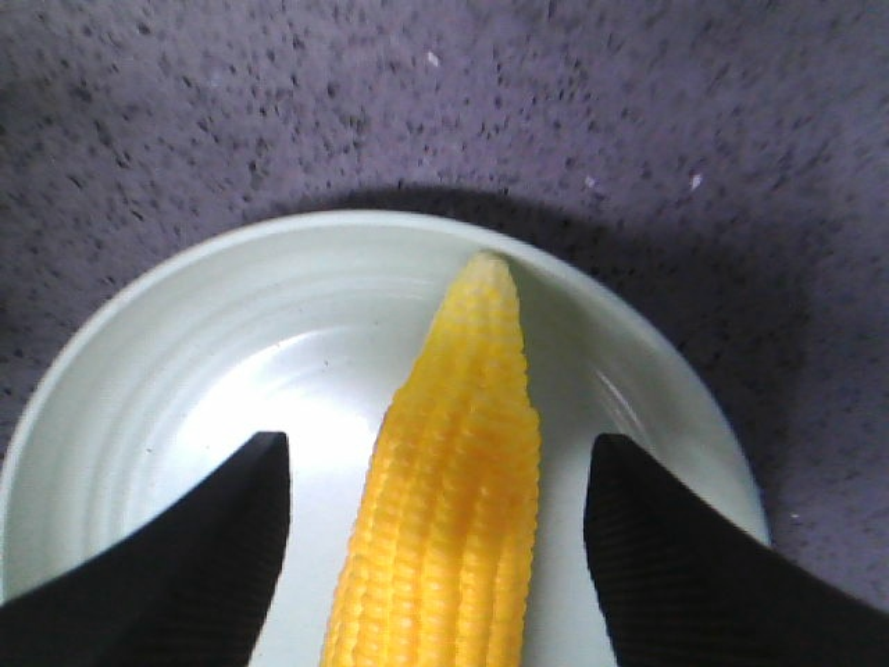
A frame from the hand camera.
Q1. What's the sideways correction so the jaws line up with the cream plate in metres?
A1. 0.040 m to the left

Q2. Along the direction of approach, how far does the cream plate lie ahead of the tips in metres?
A2. about 0.066 m

Q3. What do the fingertips have to move, sideways, up/down and forward/back, to reach the cob in metres?
A3. 0.001 m to the left, 0.028 m down and 0.011 m forward

Q4. on the wrist cam picture how far up or down is the cream plate from where the fingers aim
Answer in metres.
A4. 0.003 m up

